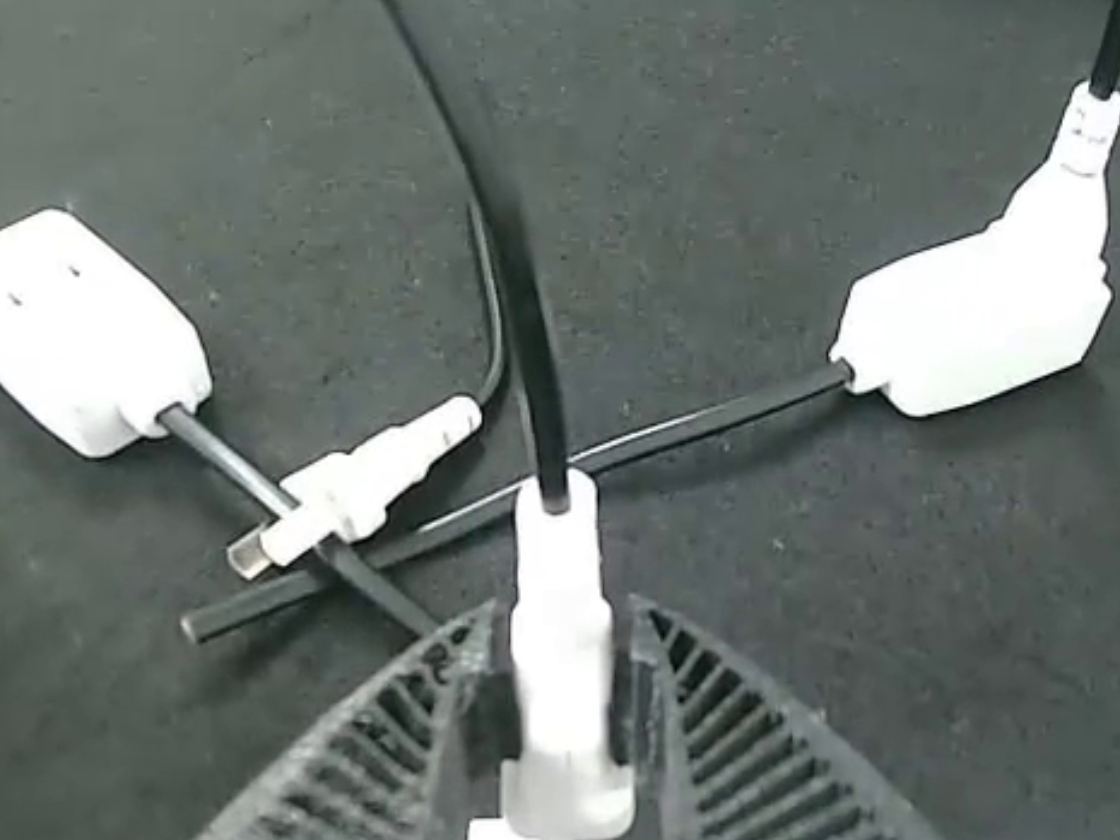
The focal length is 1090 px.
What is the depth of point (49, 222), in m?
0.216
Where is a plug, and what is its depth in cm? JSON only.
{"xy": [83, 340], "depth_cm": 19.7}
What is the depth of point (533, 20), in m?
0.311
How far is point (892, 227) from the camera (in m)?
0.260
